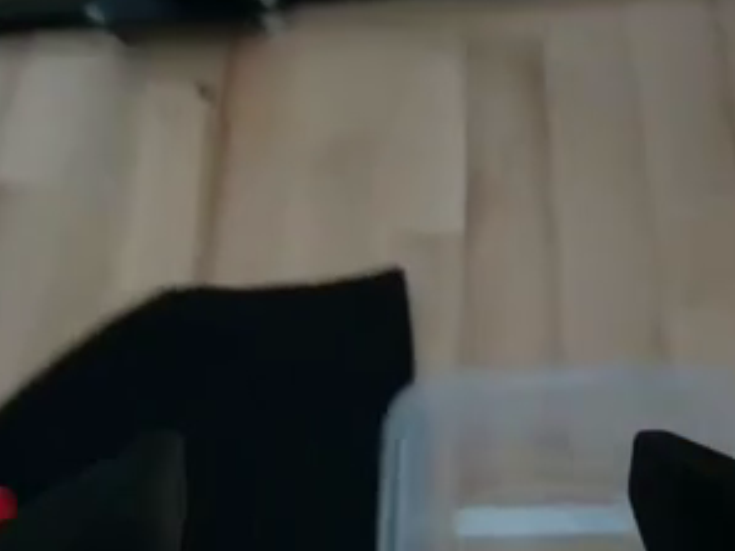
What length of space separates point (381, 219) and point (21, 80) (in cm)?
27.7

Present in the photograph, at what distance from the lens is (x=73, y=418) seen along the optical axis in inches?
15.55

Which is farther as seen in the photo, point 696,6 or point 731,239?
point 696,6

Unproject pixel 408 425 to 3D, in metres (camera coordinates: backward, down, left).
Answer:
(-0.373, 0.071, -0.019)

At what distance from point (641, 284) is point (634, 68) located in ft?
0.46

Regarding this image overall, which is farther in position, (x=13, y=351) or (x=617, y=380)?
(x=13, y=351)

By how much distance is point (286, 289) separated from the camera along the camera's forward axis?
421 millimetres

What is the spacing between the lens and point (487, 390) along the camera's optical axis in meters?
0.38

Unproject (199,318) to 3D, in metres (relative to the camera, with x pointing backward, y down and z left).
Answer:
(-0.416, 0.023, 0.088)

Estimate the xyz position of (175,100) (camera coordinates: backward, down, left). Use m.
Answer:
(-0.507, -0.108, 0.121)

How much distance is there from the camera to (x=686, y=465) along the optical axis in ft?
0.30

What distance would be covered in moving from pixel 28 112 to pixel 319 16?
19.8cm

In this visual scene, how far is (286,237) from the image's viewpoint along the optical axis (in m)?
0.44

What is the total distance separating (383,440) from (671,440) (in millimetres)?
278

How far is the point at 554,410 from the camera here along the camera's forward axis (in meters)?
0.37

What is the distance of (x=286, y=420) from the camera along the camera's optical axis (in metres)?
0.38

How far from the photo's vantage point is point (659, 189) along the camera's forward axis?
42.4 centimetres

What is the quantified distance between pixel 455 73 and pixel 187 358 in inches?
9.00

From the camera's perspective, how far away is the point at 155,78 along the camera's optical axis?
519 millimetres

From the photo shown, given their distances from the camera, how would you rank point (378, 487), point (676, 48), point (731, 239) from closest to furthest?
point (378, 487)
point (731, 239)
point (676, 48)

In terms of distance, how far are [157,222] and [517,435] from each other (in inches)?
9.24

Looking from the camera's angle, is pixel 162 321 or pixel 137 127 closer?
pixel 162 321

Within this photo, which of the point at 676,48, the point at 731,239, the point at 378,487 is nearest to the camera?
the point at 378,487
